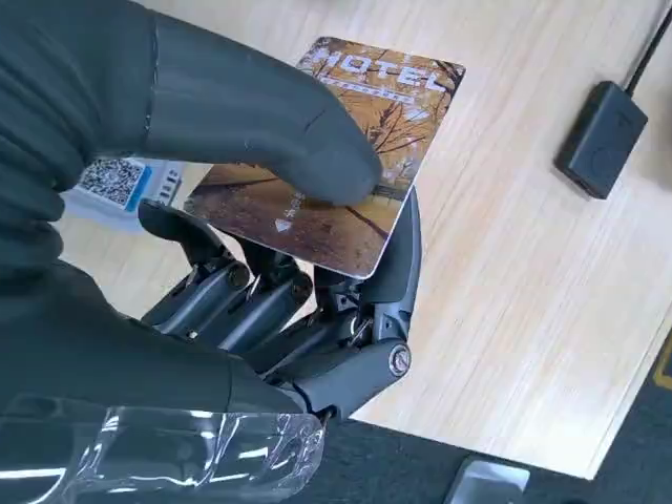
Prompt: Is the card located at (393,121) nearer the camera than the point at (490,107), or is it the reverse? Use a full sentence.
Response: Of the point at (490,107) and the card located at (393,121), the one nearer the lens is the card located at (393,121).

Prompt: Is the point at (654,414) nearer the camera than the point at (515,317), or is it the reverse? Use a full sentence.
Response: Of the point at (515,317) and the point at (654,414), the one nearer the lens is the point at (515,317).

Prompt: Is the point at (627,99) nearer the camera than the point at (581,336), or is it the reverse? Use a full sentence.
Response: Of the point at (581,336) and the point at (627,99), the one nearer the lens is the point at (627,99).

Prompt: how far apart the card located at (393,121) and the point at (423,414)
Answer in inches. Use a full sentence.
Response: The straight-line distance between the card located at (393,121) and the point at (423,414) is 9.9 inches.

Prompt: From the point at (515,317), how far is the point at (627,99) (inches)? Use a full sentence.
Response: Taking depth into account, the point at (515,317) and the point at (627,99) are 7.1 inches apart.

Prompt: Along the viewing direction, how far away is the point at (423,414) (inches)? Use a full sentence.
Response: Relative to the camera, the point at (423,414) sits at a depth of 12.9 inches.

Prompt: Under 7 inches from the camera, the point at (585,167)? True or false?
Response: False.

